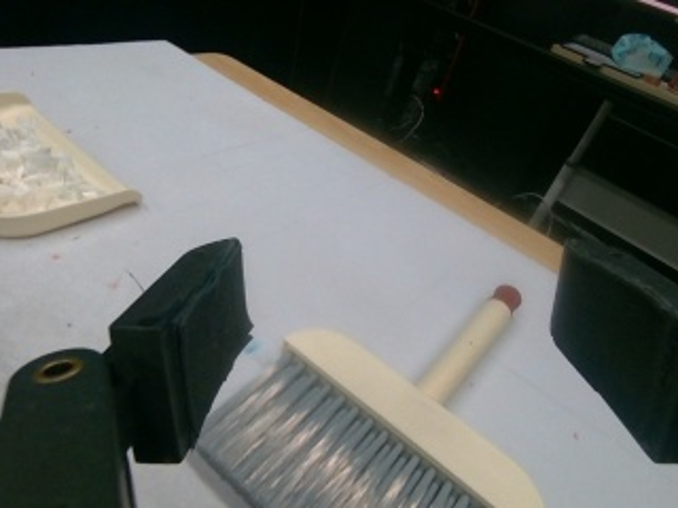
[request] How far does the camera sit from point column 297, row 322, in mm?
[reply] ~300 mm
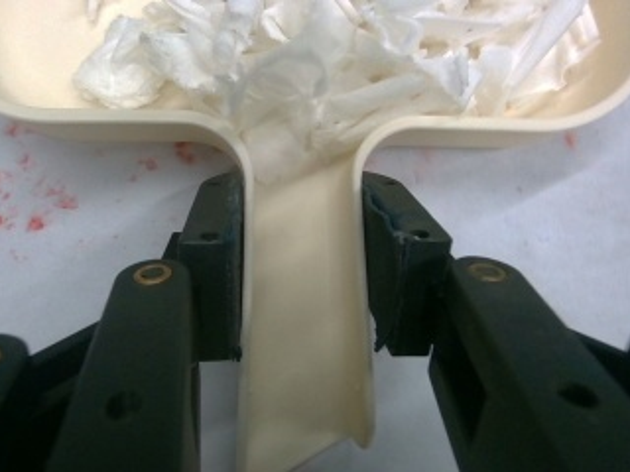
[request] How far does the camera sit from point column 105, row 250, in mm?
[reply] ~103 mm
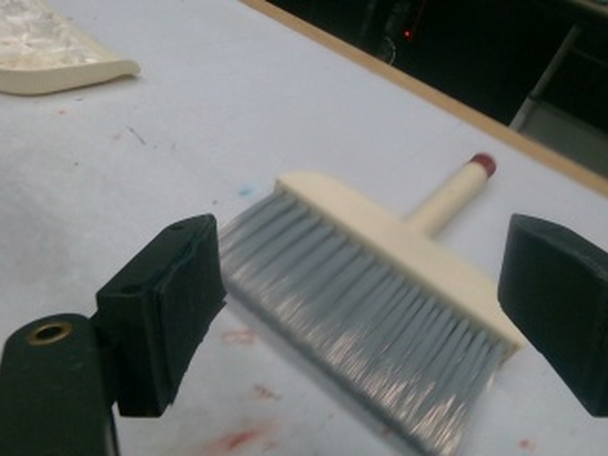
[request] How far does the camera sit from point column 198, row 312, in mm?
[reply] ~89 mm
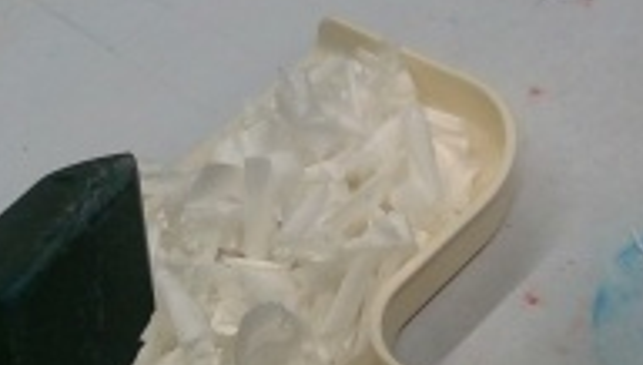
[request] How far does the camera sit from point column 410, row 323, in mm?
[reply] ~173 mm
